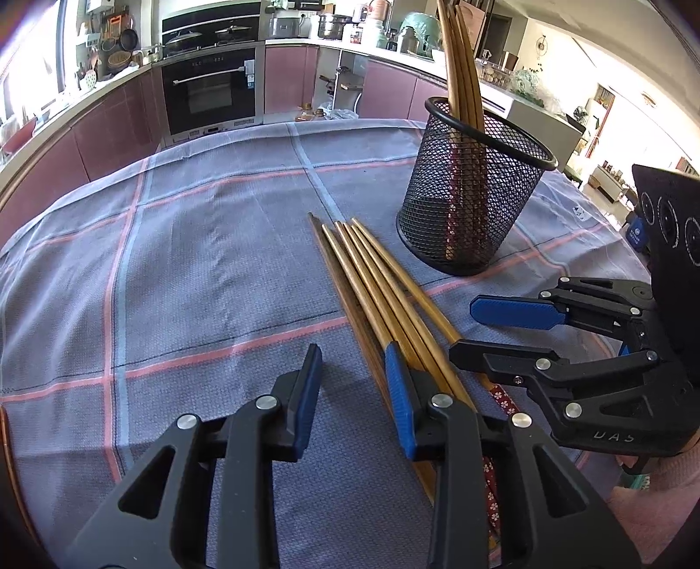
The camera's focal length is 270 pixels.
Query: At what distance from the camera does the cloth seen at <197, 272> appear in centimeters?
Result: 14.2cm
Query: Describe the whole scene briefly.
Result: A table covered with a blue checked cloth stands in a kitchen, with several wooden chopsticks lying on it and more standing in a black mesh holder. Black gripper jaws with blue pads reach in from the bottom and the right. Behind the table are pinkish-purple cabinets, an oven and a cluttered counter.
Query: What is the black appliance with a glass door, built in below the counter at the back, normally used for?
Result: Baking or roasting food
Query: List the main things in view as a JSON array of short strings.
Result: ["chopsticks", "black mesh holder", "tablecloth", "gripper jaws", "oven", "kitchen cabinets", "countertop"]
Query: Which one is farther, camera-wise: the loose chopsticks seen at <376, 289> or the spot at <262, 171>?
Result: the spot at <262, 171>
